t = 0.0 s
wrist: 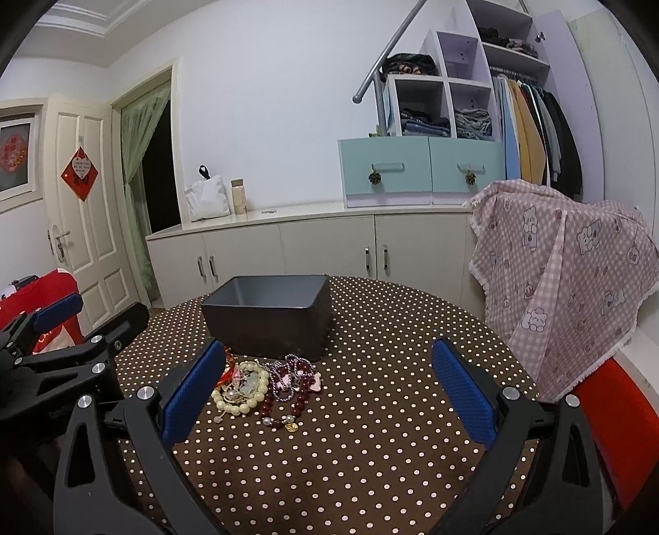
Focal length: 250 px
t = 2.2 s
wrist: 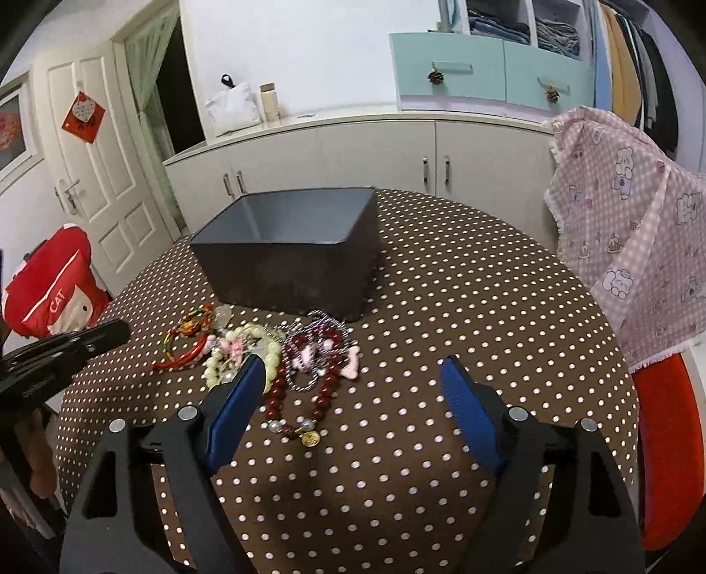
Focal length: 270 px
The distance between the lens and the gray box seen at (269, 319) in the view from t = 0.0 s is twenty-six centimetres.
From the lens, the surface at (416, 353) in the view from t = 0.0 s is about twenty-six centimetres away.
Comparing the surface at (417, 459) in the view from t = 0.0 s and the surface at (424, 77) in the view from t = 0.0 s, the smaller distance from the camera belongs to the surface at (417, 459) in the view from t = 0.0 s.
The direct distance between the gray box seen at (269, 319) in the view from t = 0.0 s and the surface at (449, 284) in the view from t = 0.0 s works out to ninety-one centimetres.
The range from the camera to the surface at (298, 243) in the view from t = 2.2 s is sixteen centimetres.
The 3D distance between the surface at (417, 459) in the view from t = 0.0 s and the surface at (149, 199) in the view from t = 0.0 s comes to two hundred sixty-six centimetres.
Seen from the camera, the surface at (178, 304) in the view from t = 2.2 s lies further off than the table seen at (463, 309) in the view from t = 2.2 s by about five centimetres.
